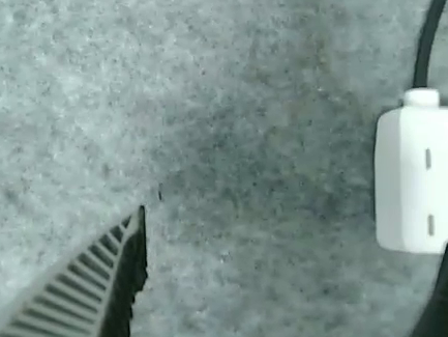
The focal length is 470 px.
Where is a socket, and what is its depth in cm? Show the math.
Location: (428, 190)
Opposite edges: (425, 88), (432, 253)
Size in the image = sqrt((432 - 425)^2 + (253 - 88)^2) = 165 px
True size ≈ 5.8 cm
Distance = focal length * true size / size in the image = 470 * 5.8 / 165 = 16.5 cm
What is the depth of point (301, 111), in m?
0.171
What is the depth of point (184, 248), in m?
0.166
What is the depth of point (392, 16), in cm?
17.5
